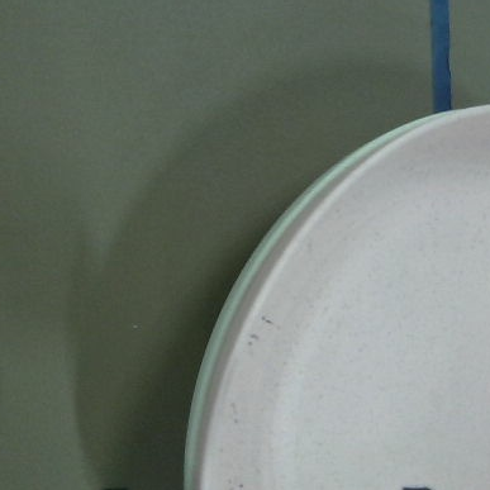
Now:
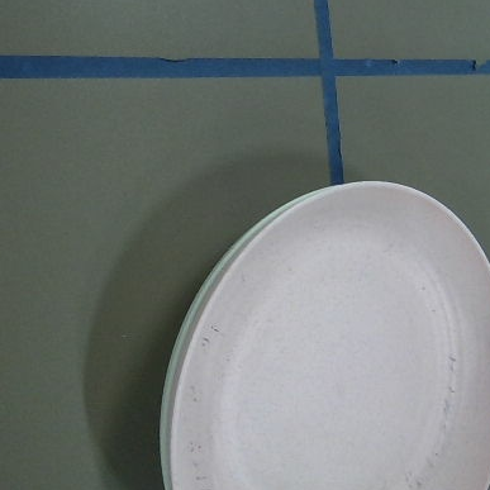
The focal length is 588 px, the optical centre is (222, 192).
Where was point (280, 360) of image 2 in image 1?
[357, 361]
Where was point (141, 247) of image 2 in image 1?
[160, 198]
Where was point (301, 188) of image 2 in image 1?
[393, 115]
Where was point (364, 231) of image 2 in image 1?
[483, 179]
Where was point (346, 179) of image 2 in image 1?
[456, 103]
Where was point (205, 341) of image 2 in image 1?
[254, 339]
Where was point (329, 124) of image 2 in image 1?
[435, 24]
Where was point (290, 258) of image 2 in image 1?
[379, 218]
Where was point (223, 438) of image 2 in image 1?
[275, 471]
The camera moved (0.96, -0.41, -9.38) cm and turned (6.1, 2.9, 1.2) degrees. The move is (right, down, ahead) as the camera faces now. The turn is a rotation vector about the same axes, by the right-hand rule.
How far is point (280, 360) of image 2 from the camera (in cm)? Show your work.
In image 1: (357, 361)
Lens distortion: small
With the camera's turn undone = (357, 361) rotated by (-6.1, -2.9, -1.2) degrees = (335, 426)
Disparity in y = 426 − 360 = 66 px
Pixels from centre = 426 − 192 = 234 px
Depth = (focal length × move down − pixels from centre × move ahead) / disparity = (588 × (-0.41) − 234 × (-9.38)) / 66 = (-241.08 − (-2194.92)) / 66 = 1953.84 / 66 = 29.6 cm
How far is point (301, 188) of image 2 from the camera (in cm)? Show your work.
In image 1: (393, 115)
Lens distortion: small
With the camera's turn undone = (393, 115) rotated by (-6.1, -2.9, -1.2) degrees = (359, 175)
Disparity in x = 359 − 301 = 58 px
Pixels from centre = 359 − 222 = 137 px
Depth = (focal length × move right − pixels from centre × move ahead) / disparity = (588 × 0.96 − 137 × (-9.38)) / 58 = (564.48 − (-1285.06)) / 58 = 1849.54 / 58 = 31.9 cm
